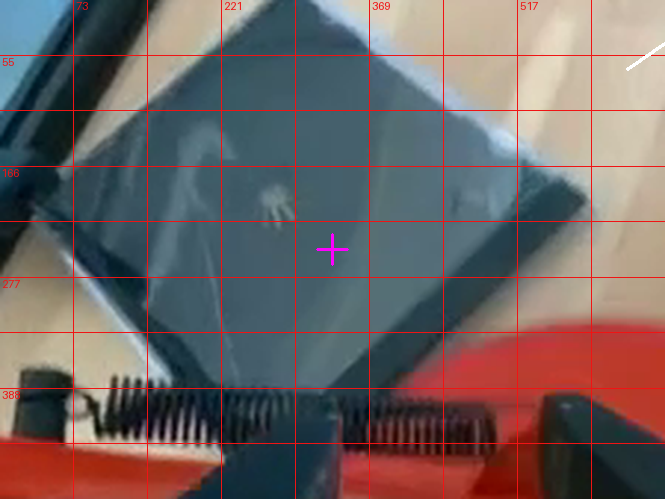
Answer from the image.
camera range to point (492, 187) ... 29.1 centimetres
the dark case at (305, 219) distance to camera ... 30.4 centimetres
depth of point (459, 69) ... 32.1 centimetres
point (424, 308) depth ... 27.8 centimetres
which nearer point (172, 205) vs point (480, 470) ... Point (480, 470)
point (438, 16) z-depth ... 33.5 centimetres
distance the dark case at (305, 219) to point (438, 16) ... 9.0 centimetres
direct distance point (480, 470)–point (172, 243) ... 19.3 centimetres
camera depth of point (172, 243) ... 31.4 centimetres
